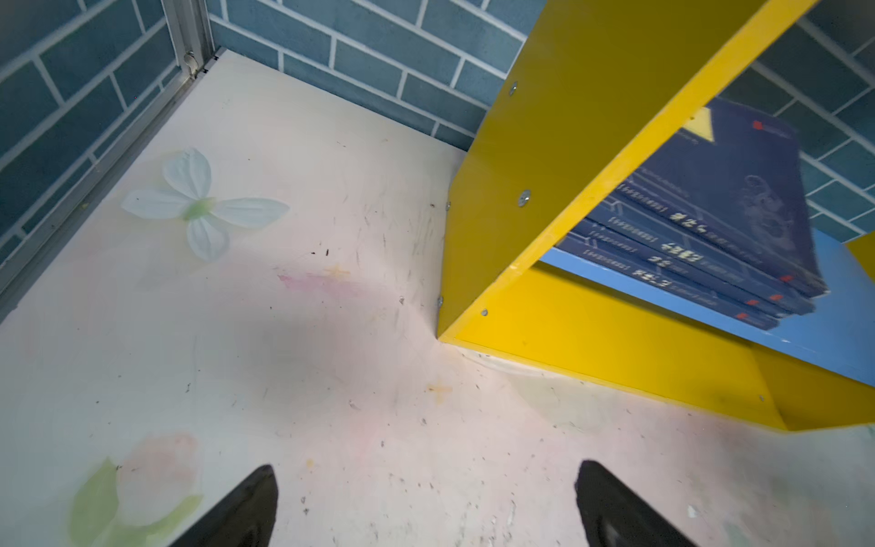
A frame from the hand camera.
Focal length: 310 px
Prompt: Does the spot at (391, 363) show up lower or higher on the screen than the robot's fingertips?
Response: Higher

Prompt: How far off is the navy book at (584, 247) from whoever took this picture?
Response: 17.1 cm

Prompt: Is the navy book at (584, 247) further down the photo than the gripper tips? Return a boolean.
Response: False

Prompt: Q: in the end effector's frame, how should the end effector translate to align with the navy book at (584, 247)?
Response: Right 8.8 cm, up 3.2 cm

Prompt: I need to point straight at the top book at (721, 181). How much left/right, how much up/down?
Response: Right 18.5 cm, up 6.0 cm

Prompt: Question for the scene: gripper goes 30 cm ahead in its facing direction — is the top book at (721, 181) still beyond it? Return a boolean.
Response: False

